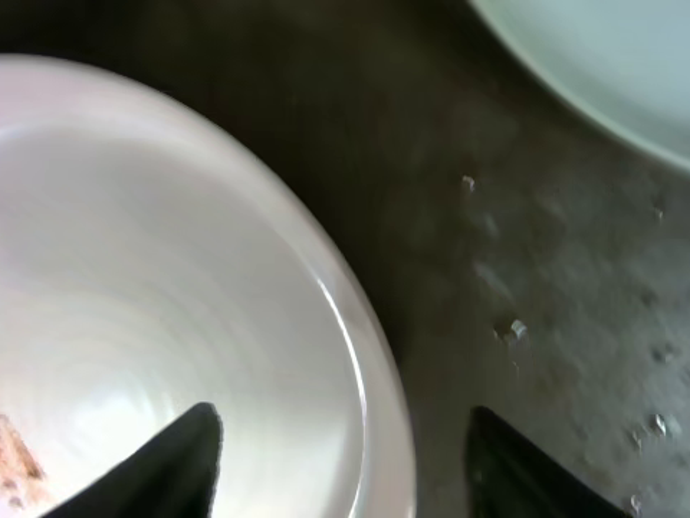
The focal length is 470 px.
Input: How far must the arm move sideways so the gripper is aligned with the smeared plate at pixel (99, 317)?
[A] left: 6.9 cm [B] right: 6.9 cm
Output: A
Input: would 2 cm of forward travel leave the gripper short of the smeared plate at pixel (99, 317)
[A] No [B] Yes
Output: B
